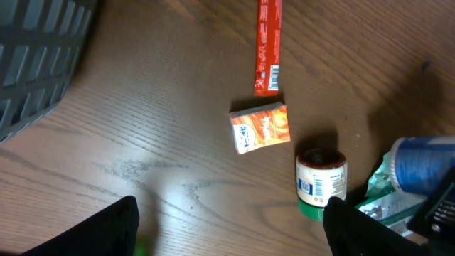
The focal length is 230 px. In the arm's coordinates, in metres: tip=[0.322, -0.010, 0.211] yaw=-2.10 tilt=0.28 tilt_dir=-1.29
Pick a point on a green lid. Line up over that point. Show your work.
Green lid: at (311, 212)
Spot straight below the gripper: (196, 112)
Error right in the image ≈ 0.153 m
Error up in the image ≈ -0.137 m
Image right, in the arm's axes = (cos(yaw), sin(yaw)) = (cos(-2.10), sin(-2.10)) = (-0.505, -0.863)
Image up, in the arm's axes = (-sin(yaw), cos(yaw)) = (0.863, -0.505)
Move = error right × image right + error up × image up = 0.153 × (-0.505, -0.863) + (-0.137) × (0.863, -0.505) = (-0.195, -0.063) m
Goal = tip + move = (0.322, -0.010) + (-0.195, -0.063) = (0.127, -0.073) m
Distance to move = √((-0.195)² + (-0.063)²) = 0.205 m
Lined up before moving (within 0.02 m)? 0.205 ≥ 0.02, so no
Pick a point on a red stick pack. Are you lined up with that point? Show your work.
Red stick pack: at (269, 13)
Spot straight below the gripper: (196, 112)
Error right in the image ≈ 0.091 m
Error up in the image ≈ 0.122 m
Image right, in the arm's axes = (cos(yaw), sin(yaw)) = (cos(-2.10), sin(-2.10)) = (-0.505, -0.863)
Image up, in the arm's axes = (-sin(yaw), cos(yaw)) = (0.863, -0.505)
Move = error right × image right + error up × image up = 0.091 × (-0.505, -0.863) + 0.122 × (0.863, -0.505) = (0.059, -0.140) m
Goal = tip + move = (0.322, -0.010) + (0.059, -0.140) = (0.381, -0.150) m
Distance to move = √(0.059² + (-0.140)²) = 0.152 m
Lined up (within 0.02 m)? 0.152 ≥ 0.02, so no
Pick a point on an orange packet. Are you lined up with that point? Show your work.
Orange packet: at (259, 123)
Spot straight below the gripper: (196, 112)
Error right in the image ≈ 0.078 m
Error up in the image ≈ -0.011 m
Image right, in the arm's axes = (cos(yaw), sin(yaw)) = (cos(-2.10), sin(-2.10)) = (-0.505, -0.863)
Image up, in the arm's axes = (-sin(yaw), cos(yaw)) = (0.863, -0.505)
Move = error right × image right + error up × image up = 0.078 × (-0.505, -0.863) + (-0.011) × (0.863, -0.505) = (-0.049, -0.062) m
Goal = tip + move = (0.322, -0.010) + (-0.049, -0.062) = (0.273, -0.072) m
Distance to move = √((-0.049)² + (-0.062)²) = 0.079 m
Lined up (within 0.02 m)? 0.079 ≥ 0.02, so no
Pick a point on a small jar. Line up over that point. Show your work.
Small jar: at (321, 163)
Spot straight below the gripper: (196, 112)
Error right in the image ≈ 0.159 m
Error up in the image ≈ -0.064 m
Image right, in the arm's axes = (cos(yaw), sin(yaw)) = (cos(-2.10), sin(-2.10)) = (-0.505, -0.863)
Image up, in the arm's axes = (-sin(yaw), cos(yaw)) = (0.863, -0.505)
Move = error right × image right + error up × image up = 0.159 × (-0.505, -0.863) + (-0.064) × (0.863, -0.505) = (-0.136, -0.105) m
Goal = tip + move = (0.322, -0.010) + (-0.136, -0.105) = (0.186, -0.115) m
Distance to move = √((-0.136)² + (-0.105)²) = 0.172 m
Lined up before moving (within 0.02 m)? 0.172 ≥ 0.02, so no
